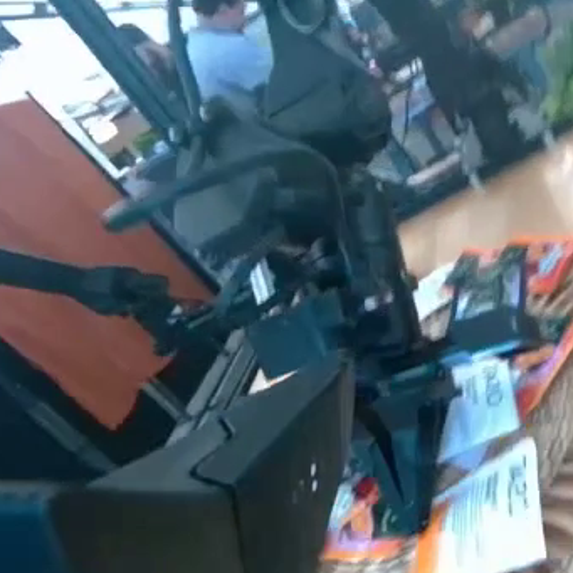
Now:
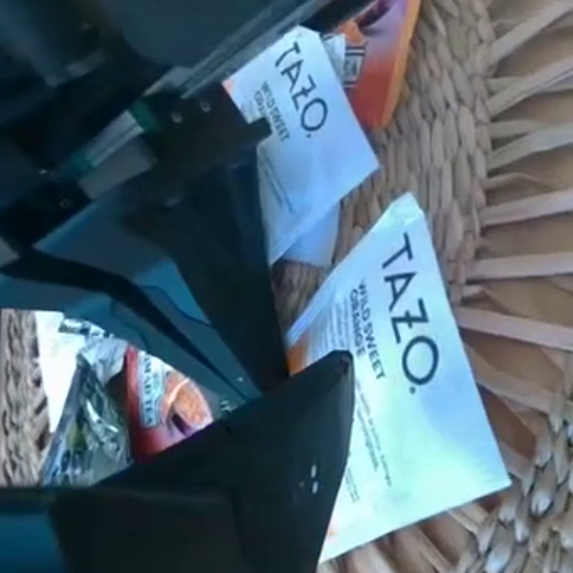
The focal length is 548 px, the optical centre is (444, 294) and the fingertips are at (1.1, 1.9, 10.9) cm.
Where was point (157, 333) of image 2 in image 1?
[384, 465]
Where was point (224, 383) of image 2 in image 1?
[401, 506]
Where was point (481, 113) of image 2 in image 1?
[572, 424]
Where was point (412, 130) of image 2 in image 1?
[537, 422]
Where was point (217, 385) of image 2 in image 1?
[397, 507]
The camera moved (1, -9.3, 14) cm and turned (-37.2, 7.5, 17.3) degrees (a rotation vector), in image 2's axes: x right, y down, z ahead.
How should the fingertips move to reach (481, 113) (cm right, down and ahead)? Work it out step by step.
Match in image 1: (572, 424)
Lens distortion: small
With the camera's turn undone = (572, 424) rotated by (37.2, -7.5, -17.3) degrees = (481, 21)
Shift in y = 21 − 113 = -92 px
Pixels from centre = 21 − 294 = -273 px
Depth = (focal length × move down − pixels from centre × move ahead) / shift = (548 × (-9.3) − (-273) × 14) / (-92) = (-5096.4 − (-3822)) / (-92) = -1274.4 / (-92) = 13.9 cm
Right of the camera = (x − centre x) × depth / focal length = (481 − 444) × 13.9 / 548 = 0.9 cm
Down from the camera = (y − centre y) × depth / focal length = (113 − 294) × 13.9 / 548 = -4.6 cm
From the fingertips = (right, down, depth) − fingertips = (0.9, -4.6, 13.9) − (1.1, 1.9, 10.9) = (-0.2, -6.5, 3.0) cm
Would closing now pinch that exact spot? no
